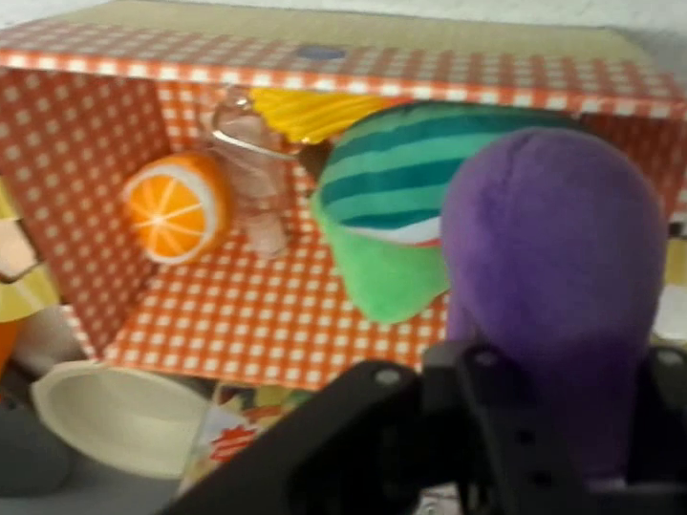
1. depth from camera for the purple plushie seen at (552, 250)
12.6 centimeters
2. Verify: the spot at pixel (190, 130) has smaller depth from the camera than the striped watermelon plushie seen at (403, 174). Reply YES or NO.
NO
3. Who's closer to the camera, the red-checked box seen at (246, 73) or the spot at pixel (238, 117)?
the red-checked box seen at (246, 73)
4. How far does the spot at pixel (217, 254) lie from the point of view of this shot?
40.1 centimeters
5. Tell me the distance from the viewpoint to the spot at pixel (129, 392).
57.2 centimeters
6. Could you check if the spot at pixel (389, 116) is closer to the camera than 10 centimeters? Reply YES or NO.
NO
7. How far from the camera would you say the spot at pixel (10, 172) is?
29.0 centimeters
8. I'd like the distance from the camera to the spot at pixel (211, 419).
40.1 centimeters
